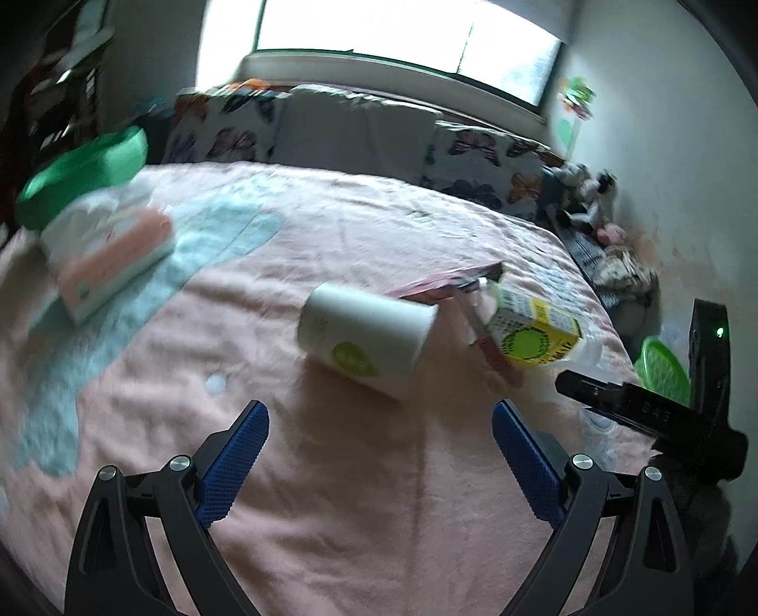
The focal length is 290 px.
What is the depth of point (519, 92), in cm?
140.6
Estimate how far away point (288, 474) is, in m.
0.16
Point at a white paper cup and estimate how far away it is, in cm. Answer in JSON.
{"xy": [369, 336], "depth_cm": 17.6}
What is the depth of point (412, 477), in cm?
17.2
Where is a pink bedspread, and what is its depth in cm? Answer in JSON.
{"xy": [369, 503], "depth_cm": 15.6}
